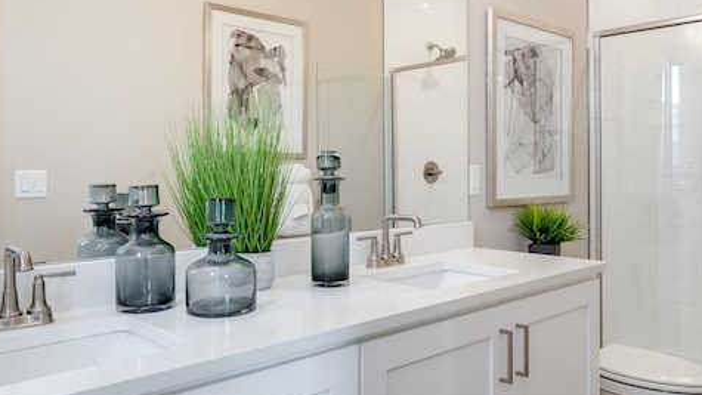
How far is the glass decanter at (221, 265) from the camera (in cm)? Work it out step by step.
Edge pixels: (221, 198), (220, 317)
True span ~ 23.1 cm
Apparent span = sqrt((221 - 220)**2 + (317 - 198)**2) = 119 px
Focal length ~ 600 px
Distance from the camera = focal length * true span / apparent span = 600 * 23.1 / 119 = 116.5 cm
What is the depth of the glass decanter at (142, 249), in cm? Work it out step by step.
Edge pixels: (146, 184), (145, 312)
True span ~ 25.0 cm
Apparent span = sqrt((146 - 145)**2 + (312 - 184)**2) = 128 px
Distance from the camera = focal length * true span / apparent span = 600 * 25.0 / 128 = 117.2 cm
